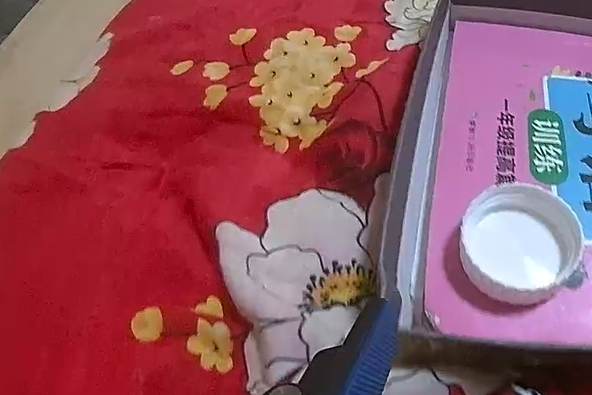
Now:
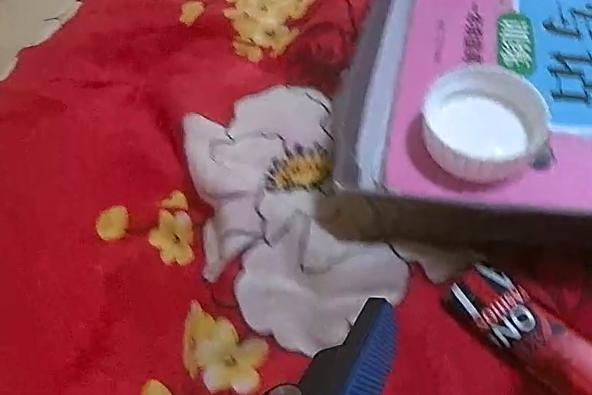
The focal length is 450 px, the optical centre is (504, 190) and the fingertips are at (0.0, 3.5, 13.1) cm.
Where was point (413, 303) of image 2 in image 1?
out of view
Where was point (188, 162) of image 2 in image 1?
[224, 275]
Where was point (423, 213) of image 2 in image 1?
[464, 344]
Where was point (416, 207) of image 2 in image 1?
[458, 339]
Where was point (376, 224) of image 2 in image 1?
[417, 354]
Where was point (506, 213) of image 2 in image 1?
[542, 338]
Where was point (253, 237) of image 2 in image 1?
[298, 363]
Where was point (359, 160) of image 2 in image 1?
[399, 286]
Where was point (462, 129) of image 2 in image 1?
[498, 253]
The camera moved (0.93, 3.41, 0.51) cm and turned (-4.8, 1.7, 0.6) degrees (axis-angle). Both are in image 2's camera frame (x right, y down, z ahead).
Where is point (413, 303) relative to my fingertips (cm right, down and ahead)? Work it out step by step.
Match in image 1: out of view, so can't triangulate
Depth ≈ 15.5 cm
Right of the camera = (x − centre x) × depth ÷ focal length = (413 − 504) × 15.5 ÷ 450 = -3.1 cm
Down from the camera = (y − centre y) × depth ÷ focal length = (303 − 190) × 15.5 ÷ 450 = 3.9 cm
From the fingertips = (right, down, depth) − fingertips = (-3.1, 3.9, 15.5) − (0.0, 3.5, 13.1) = (-3.1, 0.4, 2.4) cm
Would closing now pinch that exact spot? no
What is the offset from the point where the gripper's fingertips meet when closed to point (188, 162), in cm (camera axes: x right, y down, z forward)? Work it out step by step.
Match in image 1: (224, 275)
Lens distortion: too large to triangulate
Depth ≈ 14.7 cm
Right of the camera ≈ -12.6 cm
Down from the camera ≈ -1.1 cm
From the fingertips = (right, down, depth) − fingertips = (-12.6, -1.1, 14.7) − (0.0, 3.5, 13.1) = (-12.6, -4.6, 1.6) cm
Would closing now pinch that exact spot? no
